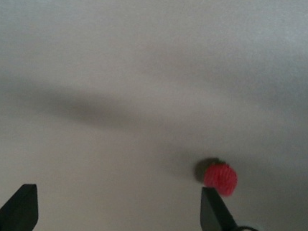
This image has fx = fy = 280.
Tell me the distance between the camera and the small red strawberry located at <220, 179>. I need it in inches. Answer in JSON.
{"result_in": 10.8}
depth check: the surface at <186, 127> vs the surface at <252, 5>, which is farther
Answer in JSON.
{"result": "surface at <186, 127>"}
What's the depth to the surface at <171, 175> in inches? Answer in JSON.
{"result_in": 11.6}
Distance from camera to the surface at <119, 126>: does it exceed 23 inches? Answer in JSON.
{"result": false}
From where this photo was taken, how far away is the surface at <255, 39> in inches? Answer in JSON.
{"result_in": 9.9}
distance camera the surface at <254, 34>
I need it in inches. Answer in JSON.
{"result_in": 9.8}
